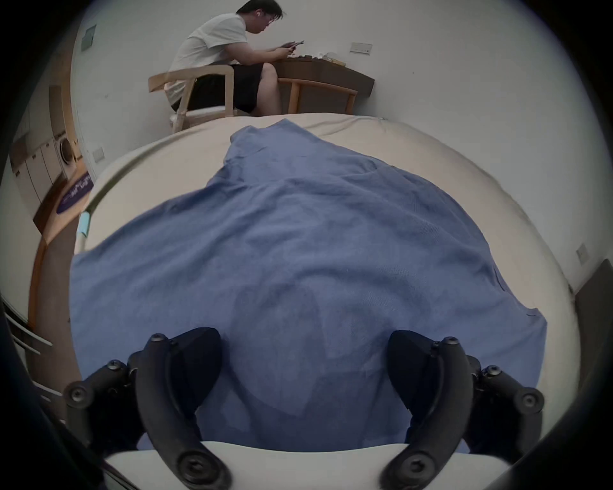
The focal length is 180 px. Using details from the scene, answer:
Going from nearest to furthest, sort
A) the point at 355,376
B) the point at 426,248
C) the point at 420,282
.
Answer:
the point at 355,376 → the point at 420,282 → the point at 426,248

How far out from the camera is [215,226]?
16.1 cm

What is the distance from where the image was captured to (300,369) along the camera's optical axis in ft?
0.33

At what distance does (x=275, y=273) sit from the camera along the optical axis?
0.460 feet

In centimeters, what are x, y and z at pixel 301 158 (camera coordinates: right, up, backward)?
(-0.8, 13.0, -24.8)

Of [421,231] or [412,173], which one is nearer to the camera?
[421,231]

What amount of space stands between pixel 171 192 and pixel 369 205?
0.695 ft

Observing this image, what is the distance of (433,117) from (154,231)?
4.569 ft

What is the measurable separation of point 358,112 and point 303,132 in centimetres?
126.7

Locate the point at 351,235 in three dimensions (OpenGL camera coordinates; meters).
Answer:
(0.042, 0.009, -0.167)

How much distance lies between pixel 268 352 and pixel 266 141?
27.4 cm

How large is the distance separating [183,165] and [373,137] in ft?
1.22

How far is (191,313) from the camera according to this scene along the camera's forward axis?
4.55 inches

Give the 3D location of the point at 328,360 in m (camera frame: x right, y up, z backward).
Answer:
(0.014, -0.078, -0.106)

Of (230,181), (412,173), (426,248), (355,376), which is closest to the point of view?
(355,376)

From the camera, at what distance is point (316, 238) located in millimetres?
161

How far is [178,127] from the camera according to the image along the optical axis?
58.6 cm

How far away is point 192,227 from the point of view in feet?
0.52

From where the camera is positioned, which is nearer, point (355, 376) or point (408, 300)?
point (355, 376)

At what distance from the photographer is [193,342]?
8.1 cm

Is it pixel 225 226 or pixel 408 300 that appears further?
pixel 225 226

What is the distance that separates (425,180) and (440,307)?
19.9 cm

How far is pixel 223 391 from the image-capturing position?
87 mm
